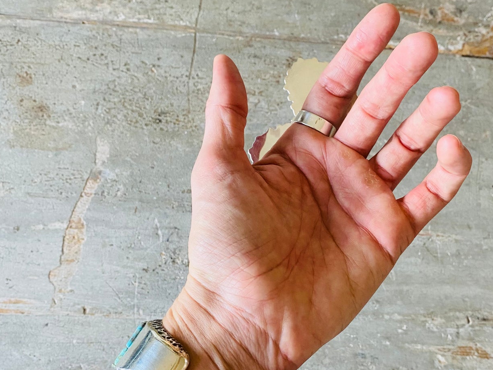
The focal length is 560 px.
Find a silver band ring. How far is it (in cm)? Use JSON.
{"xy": [315, 123], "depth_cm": 26.6}
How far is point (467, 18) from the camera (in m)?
0.356
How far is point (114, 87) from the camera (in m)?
0.341
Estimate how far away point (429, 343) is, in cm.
33.8
